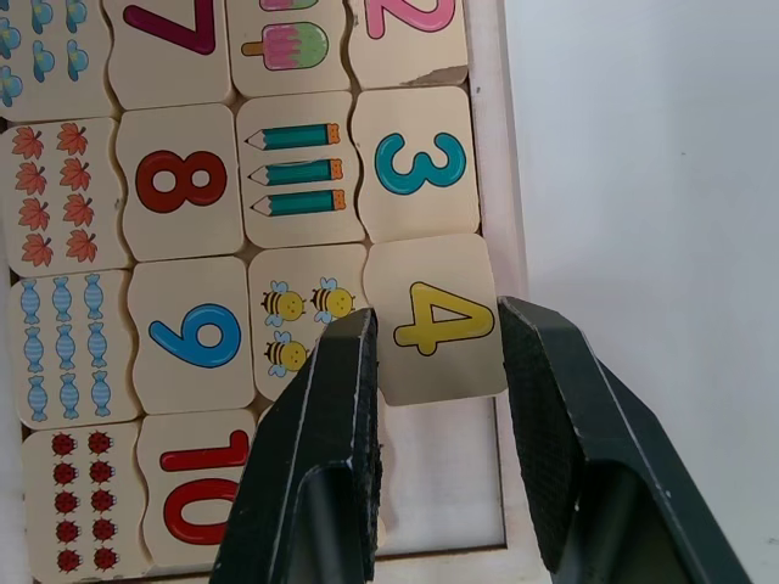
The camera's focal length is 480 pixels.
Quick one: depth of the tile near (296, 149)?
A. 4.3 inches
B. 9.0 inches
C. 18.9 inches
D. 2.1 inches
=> A
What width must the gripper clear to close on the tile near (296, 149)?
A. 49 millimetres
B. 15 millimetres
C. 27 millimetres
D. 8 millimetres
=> C
